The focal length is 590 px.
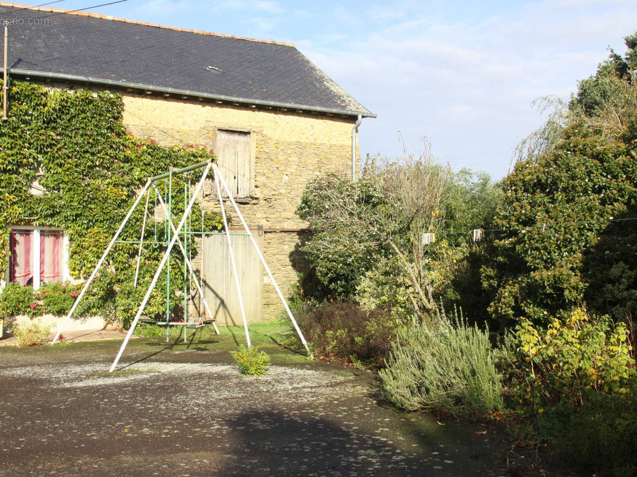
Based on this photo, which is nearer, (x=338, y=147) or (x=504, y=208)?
(x=504, y=208)

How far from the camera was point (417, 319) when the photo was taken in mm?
8085

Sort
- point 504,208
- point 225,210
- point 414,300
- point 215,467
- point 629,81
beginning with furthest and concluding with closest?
point 629,81 → point 225,210 → point 414,300 → point 504,208 → point 215,467

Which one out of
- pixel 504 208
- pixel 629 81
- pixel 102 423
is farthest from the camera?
pixel 629 81

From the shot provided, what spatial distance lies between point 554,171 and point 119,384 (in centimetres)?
551

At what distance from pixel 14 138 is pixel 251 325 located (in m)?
5.95

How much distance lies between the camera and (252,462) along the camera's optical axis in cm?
427

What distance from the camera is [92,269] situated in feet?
37.0

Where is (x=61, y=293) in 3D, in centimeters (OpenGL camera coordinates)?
(-483, -104, -1092)

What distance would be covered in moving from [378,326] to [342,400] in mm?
2050

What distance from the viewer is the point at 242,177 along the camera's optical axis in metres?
13.1

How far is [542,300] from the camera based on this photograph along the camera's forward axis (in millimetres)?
6148

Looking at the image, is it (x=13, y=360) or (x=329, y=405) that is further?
(x=13, y=360)

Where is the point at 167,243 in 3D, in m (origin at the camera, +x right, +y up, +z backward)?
(-2.66, -0.09, -10.30)

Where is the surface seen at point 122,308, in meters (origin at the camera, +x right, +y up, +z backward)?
(-3.76, -1.35, -11.21)

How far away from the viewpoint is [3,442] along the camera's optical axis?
15.5ft

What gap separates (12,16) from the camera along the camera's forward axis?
12959 mm

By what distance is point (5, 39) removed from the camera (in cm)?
1036

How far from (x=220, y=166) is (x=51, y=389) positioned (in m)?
7.04

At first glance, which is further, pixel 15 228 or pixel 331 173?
pixel 331 173

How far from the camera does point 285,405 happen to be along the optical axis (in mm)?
6005

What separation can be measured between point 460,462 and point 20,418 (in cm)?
397

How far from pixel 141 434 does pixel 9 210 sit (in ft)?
23.8
